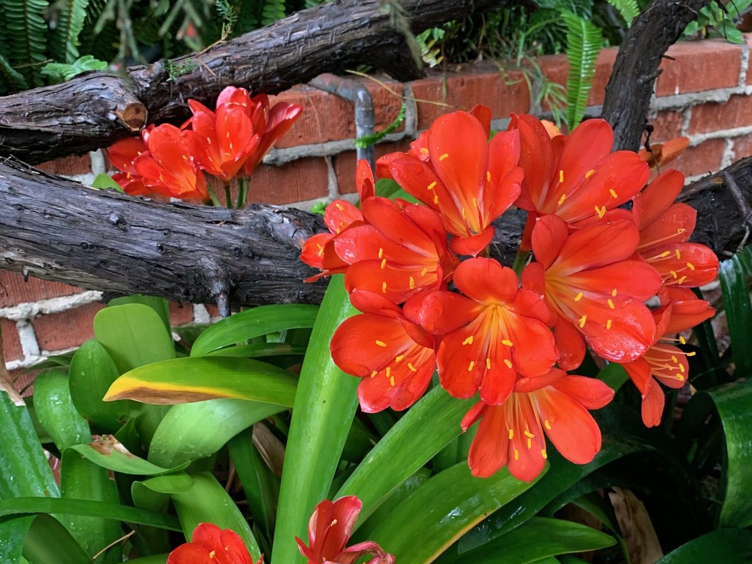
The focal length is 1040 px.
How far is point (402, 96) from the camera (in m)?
2.019
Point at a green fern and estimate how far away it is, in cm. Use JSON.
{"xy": [580, 63], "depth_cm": 201.0}
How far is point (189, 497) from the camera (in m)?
1.304
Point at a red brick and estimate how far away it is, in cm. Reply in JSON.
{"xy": [699, 67], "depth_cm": 236.6}
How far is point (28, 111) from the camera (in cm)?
145.5
